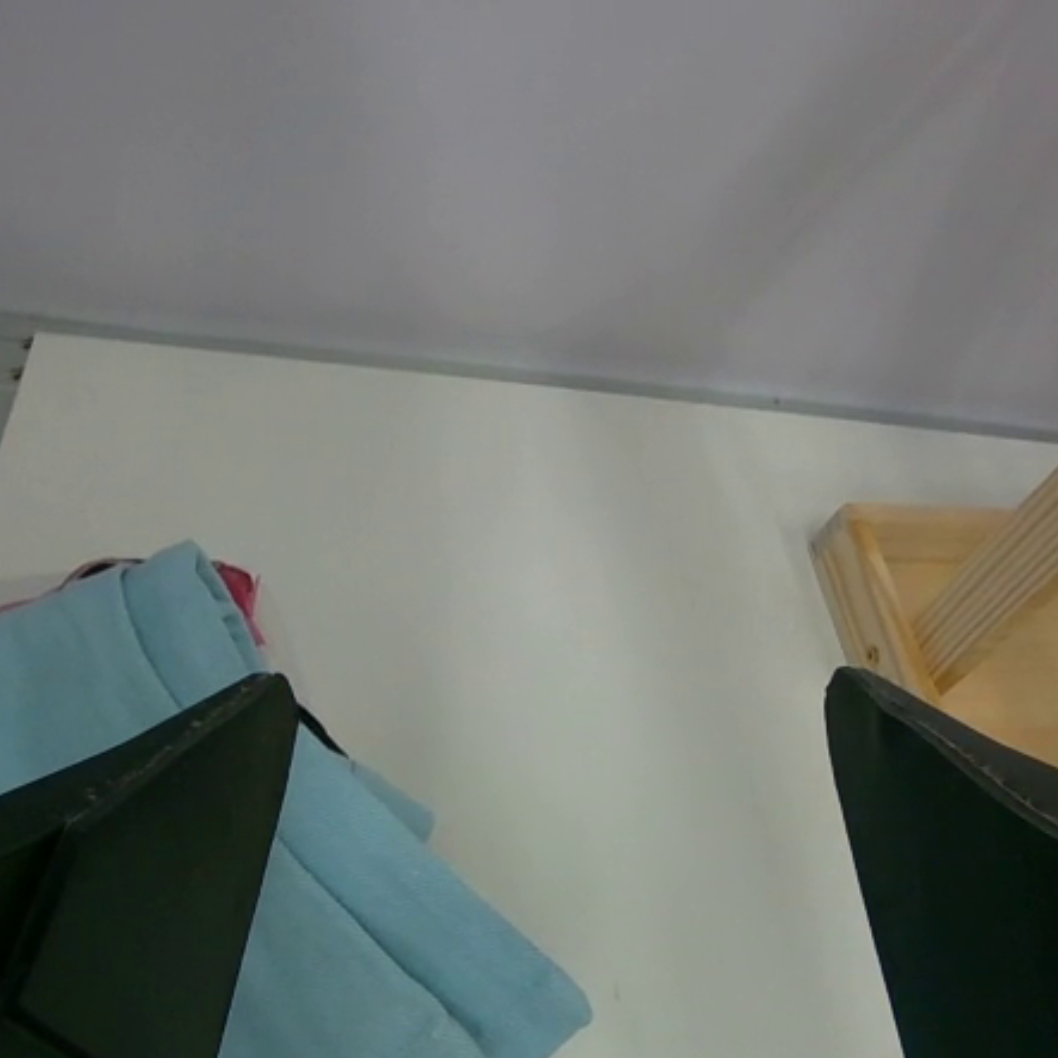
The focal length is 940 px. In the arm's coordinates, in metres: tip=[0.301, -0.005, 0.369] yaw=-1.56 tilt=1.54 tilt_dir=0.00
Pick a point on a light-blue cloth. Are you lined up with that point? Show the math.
Light-blue cloth: pixel (390, 1009)
Spot straight below the gripper: (431, 985)
Offset right in the picture ≈ -0.011 m
Offset up in the picture ≈ -0.007 m
Picture right, in the arm's axes = (cos(yaw), sin(yaw)) = (cos(-1.56), sin(-1.56)) = (0.011, -1.000)
Picture up, in the arm's axes = (-sin(yaw), cos(yaw)) = (1.000, 0.011)
Move = offset right · picture right + offset up · picture up = -0.011 · (0.011, -1.000) + (-0.007) · (1.000, 0.011) = (-0.007, 0.011) m
New position = tip + move = (0.301, -0.005) + (-0.007, 0.011) = (0.294, 0.006) m
Distance to move = √((-0.007)² + 0.011²) = 0.013 m
Lined up (within 0.02 m)? 0.013 < 0.02, so yes
